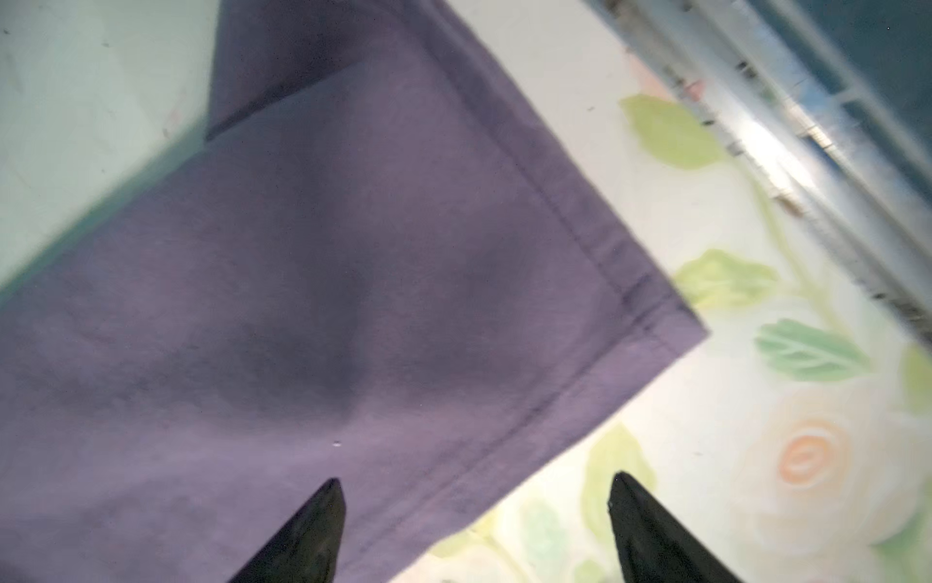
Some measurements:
Query: What is the depth gap between the gripper fingertips and the cloth @ (376, 304), along the approach direction only, in inches? Roughly is fine. Don't use digits.
Result: two inches
Query: Relative to the hand, does the cloth @ (376, 304) fall on the left or right?
Result: left
Query: In the image seen by the wrist camera, must the arm shift upward or downward to aim at the cloth @ (376, 304)?
Result: up
